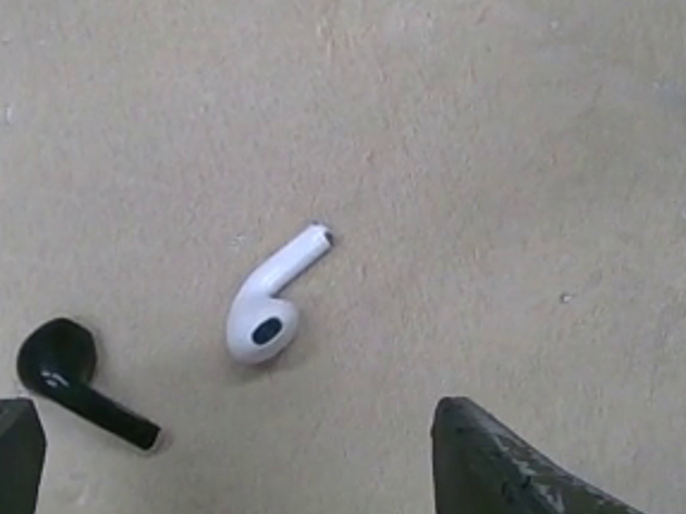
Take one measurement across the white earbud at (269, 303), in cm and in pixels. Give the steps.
Physical size ≈ 2.8 cm
Endpoints: (246, 362), (296, 238)
Size in the image = √((296 − 246)² + (362 − 238)²) = 134 px
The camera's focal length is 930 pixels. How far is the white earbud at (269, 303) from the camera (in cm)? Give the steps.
Distance = focal length × physical size / size in the image = 930 × 2.8 / 134 = 19.4 cm
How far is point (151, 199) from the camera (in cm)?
19.7
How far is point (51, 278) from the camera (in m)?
0.194
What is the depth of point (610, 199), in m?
0.204
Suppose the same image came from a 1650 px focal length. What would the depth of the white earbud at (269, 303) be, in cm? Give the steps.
Distance = focal length × physical size / size in the image = 1650 × 2.8 / 134 = 34.5 cm
